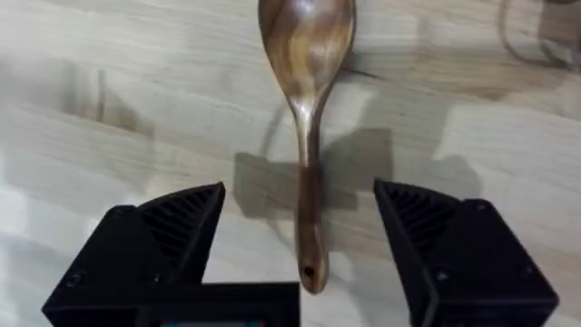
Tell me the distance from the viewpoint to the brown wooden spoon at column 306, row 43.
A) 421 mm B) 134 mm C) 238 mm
C) 238 mm
